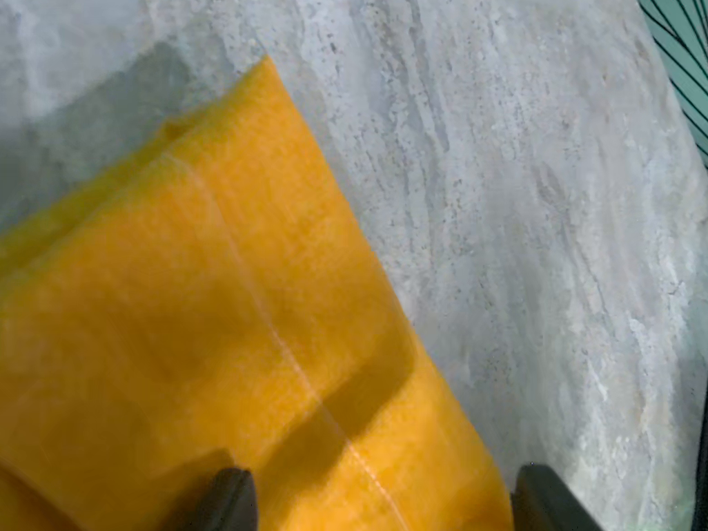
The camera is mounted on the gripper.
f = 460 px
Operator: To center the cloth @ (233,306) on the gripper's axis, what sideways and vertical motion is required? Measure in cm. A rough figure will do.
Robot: Move the gripper 4 centimetres left and 2 centimetres up.
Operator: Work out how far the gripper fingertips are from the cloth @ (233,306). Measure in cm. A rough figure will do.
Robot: 5 centimetres from the fingertips.
